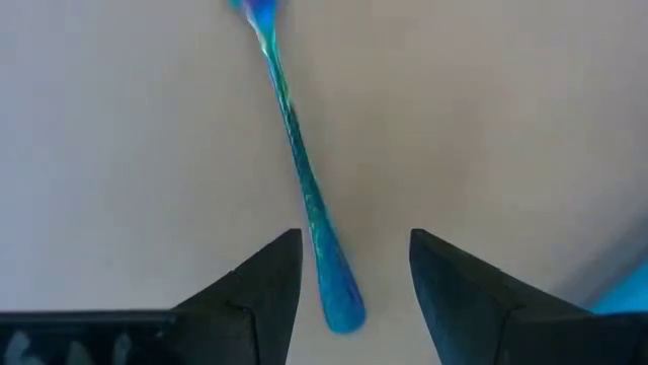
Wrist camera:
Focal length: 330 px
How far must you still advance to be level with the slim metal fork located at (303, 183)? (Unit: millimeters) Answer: approximately 14 millimetres
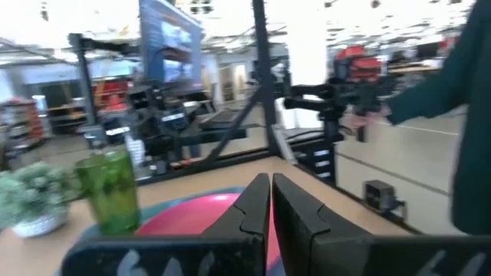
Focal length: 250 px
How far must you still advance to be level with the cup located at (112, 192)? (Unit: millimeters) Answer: approximately 260 millimetres
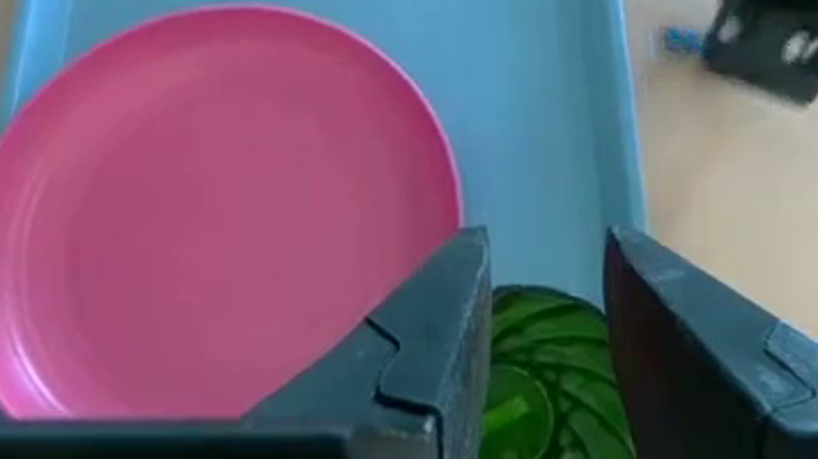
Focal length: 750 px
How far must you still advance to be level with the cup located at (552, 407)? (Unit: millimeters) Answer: approximately 208 millimetres
